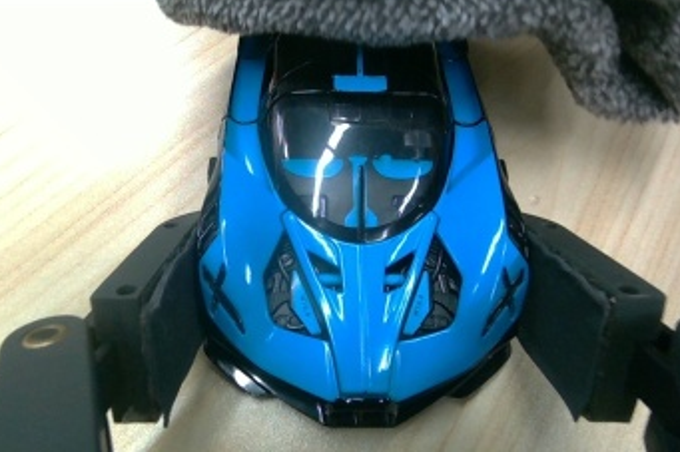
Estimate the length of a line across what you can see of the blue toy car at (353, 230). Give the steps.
True span ≈ 6.1 cm
Endpoints: (198, 230), (523, 230)
Apparent span = 523 - 198 = 325 px
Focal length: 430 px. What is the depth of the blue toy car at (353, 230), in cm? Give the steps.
Depth = focal length · true span / apparent span = 430 · 6.1 / 325 = 8.1 cm
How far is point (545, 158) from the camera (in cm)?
12.8
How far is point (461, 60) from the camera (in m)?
0.102
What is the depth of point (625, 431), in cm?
8.2
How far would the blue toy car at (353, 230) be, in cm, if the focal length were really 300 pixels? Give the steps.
Depth = focal length · true span / apparent span = 300 · 6.1 / 325 = 5.6 cm
